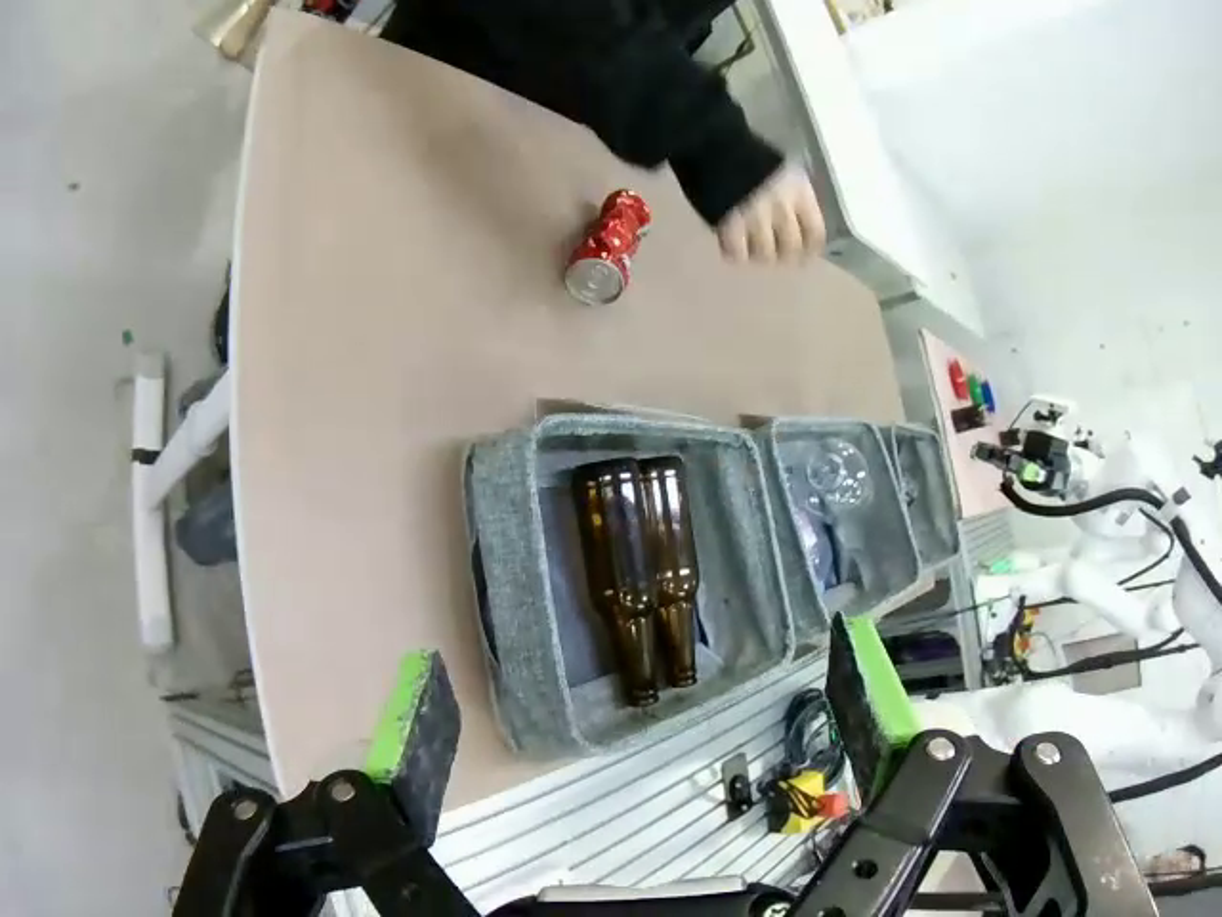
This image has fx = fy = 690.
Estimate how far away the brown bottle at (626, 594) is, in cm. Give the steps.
Real size ≈ 19.9 cm
Edge pixels: (605, 463), (644, 705)
Apparent size = √((644 - 605)² + (705 - 463)²) = 245 px
Depth = focal length × real size / apparent size = 690 × 19.9 / 245 = 56.0 cm
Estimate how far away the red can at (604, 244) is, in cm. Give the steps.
Real size ≈ 4.5 cm
Edge pixels: (586, 234), (629, 259)
Apparent size = √((629 - 586)² + (259 - 234)²) = 50 px
Depth = focal length × real size / apparent size = 690 × 4.5 / 50 = 62.1 cm
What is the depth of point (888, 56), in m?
2.264
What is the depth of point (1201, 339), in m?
2.471
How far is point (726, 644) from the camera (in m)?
0.639
